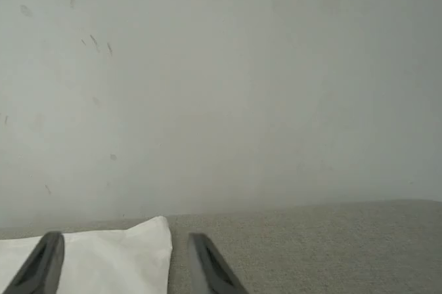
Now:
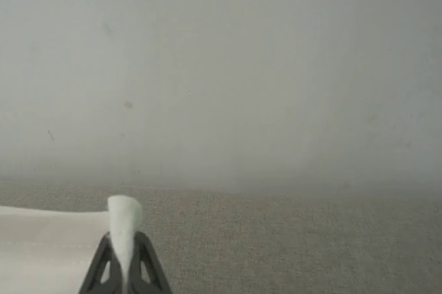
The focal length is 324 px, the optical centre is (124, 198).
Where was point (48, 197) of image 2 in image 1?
[48, 231]
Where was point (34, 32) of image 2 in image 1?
[38, 103]
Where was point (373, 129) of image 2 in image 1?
[305, 160]
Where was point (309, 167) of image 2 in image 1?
[264, 198]
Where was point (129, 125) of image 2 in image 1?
[114, 173]
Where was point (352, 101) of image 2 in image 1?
[283, 139]
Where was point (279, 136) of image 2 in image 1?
[235, 172]
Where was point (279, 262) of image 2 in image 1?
[246, 249]
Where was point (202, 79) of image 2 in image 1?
[169, 130]
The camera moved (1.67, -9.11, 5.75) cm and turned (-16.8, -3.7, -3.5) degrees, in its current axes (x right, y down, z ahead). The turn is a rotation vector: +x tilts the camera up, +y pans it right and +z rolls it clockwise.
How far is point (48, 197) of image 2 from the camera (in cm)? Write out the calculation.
Same point in image 1: (48, 231)
Lens distortion: small
With the camera's turn undone = (48, 231) rotated by (16.8, 3.7, 3.5) degrees = (70, 131)
Disparity in y = 131 - 197 = -66 px
Pixels from centre = 131 - 198 = -67 px
Depth = (focal length * move down - pixels from centre * move ahead) / disparity = (324 * (-9.11) - (-67) * 5.75) / (-66) = (-2951.64 - (-385.25)) / (-66) = -2566.39 / (-66) = 38.9 cm
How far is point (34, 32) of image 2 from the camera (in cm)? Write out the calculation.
Same point in image 1: (38, 103)
Lens distortion: small
With the camera's turn undone = (38, 103) rotated by (16.8, 3.7, 3.5) degrees = (59, -16)
Disparity in y = -16 - 32 = -48 px
Pixels from centre = -16 - 198 = -214 px
Depth = (focal length * move down - pixels from centre * move ahead) / disparity = (324 * (-9.11) - (-214) * 5.75) / (-48) = (-2951.64 - (-1230.5)) / (-48) = -1721.14 / (-48) = 35.9 cm
